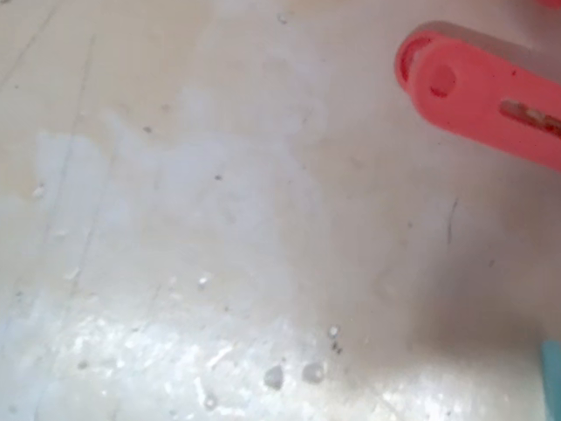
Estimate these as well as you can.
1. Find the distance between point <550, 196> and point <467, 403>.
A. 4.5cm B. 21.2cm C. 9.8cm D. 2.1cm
A
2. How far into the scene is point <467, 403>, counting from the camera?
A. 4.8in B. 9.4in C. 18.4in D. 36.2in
A
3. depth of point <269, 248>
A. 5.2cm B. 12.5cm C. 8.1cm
B
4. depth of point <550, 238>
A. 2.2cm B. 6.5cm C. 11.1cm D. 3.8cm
C
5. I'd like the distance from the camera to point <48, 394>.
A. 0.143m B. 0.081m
A
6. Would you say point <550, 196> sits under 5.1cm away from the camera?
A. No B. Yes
A
